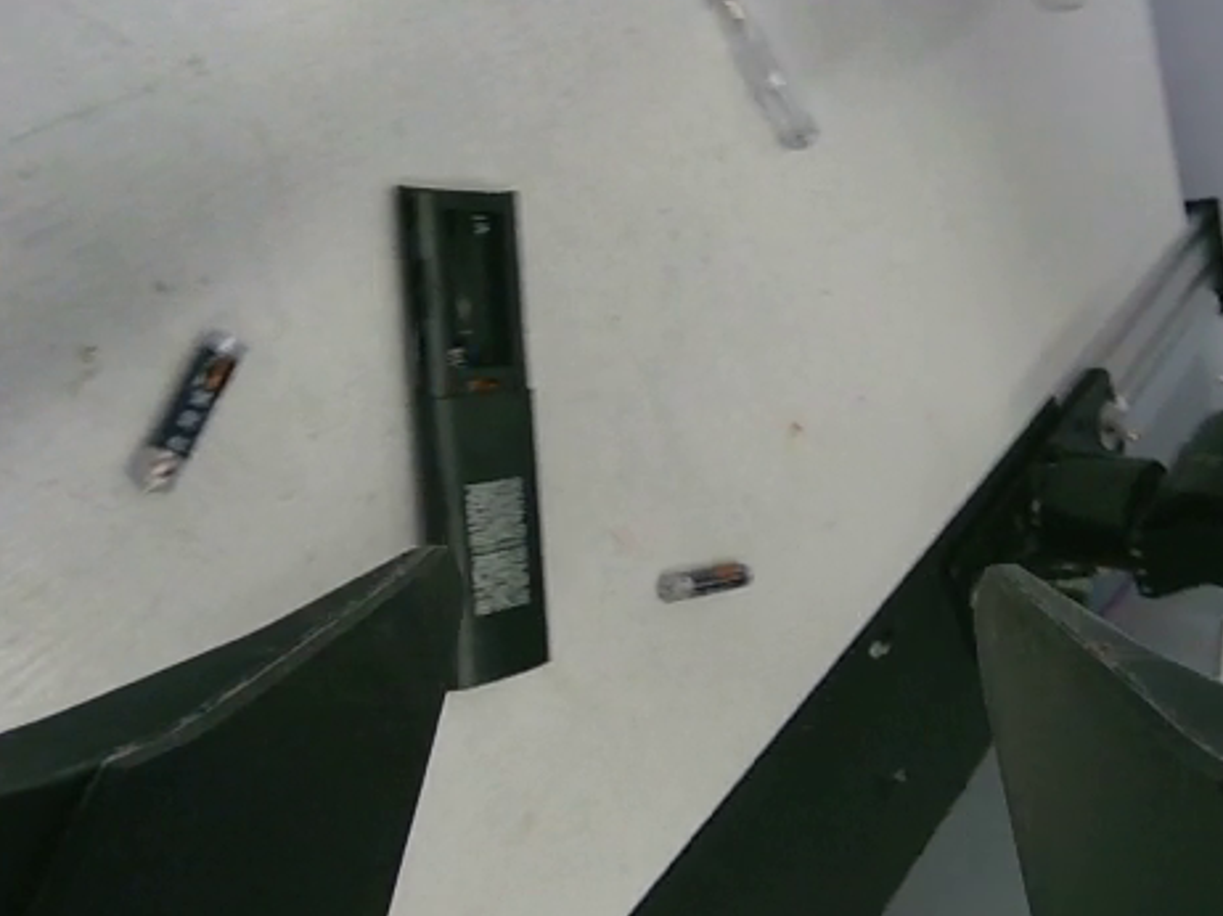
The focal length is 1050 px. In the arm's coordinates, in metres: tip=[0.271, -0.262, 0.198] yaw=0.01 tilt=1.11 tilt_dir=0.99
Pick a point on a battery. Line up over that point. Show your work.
Battery: at (181, 424)
Spot straight below the gripper: (222, 502)
Offset right in the picture ≈ -0.013 m
Offset up in the picture ≈ 0.020 m
Picture right, in the arm's axes = (cos(yaw), sin(yaw)) = (cos(0.01), sin(0.01)) = (1.000, 0.010)
Picture up, in the arm's axes = (-sin(yaw), cos(yaw)) = (-0.010, 1.000)
Move = offset right × picture right + offset up × picture up = -0.013 × (1.000, 0.010) + 0.020 × (-0.010, 1.000) = (-0.013, 0.020) m
New position = tip + move = (0.271, -0.262) + (-0.013, 0.020) = (0.258, -0.242) m
Distance to move = √((-0.013)² + 0.020²) = 0.024 m
Lined up before the move (within 0.02 m)? 0.024 ≥ 0.02, so no
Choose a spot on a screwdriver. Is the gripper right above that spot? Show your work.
Screwdriver: at (758, 64)
Spot straight below the gripper: (222, 502)
Offset right in the picture ≈ 0.200 m
Offset up in the picture ≈ 0.160 m
Picture right, in the arm's axes = (cos(yaw), sin(yaw)) = (cos(0.01), sin(0.01)) = (1.000, 0.010)
Picture up, in the arm's axes = (-sin(yaw), cos(yaw)) = (-0.010, 1.000)
Move = offset right × picture right + offset up × picture up = 0.200 × (1.000, 0.010) + 0.160 × (-0.010, 1.000) = (0.198, 0.162) m
New position = tip + move = (0.271, -0.262) + (0.198, 0.162) = (0.469, -0.100) m
Distance to move = √(0.198² + 0.162²) = 0.256 m
Lined up (within 0.02 m)? 0.256 ≥ 0.02, so no
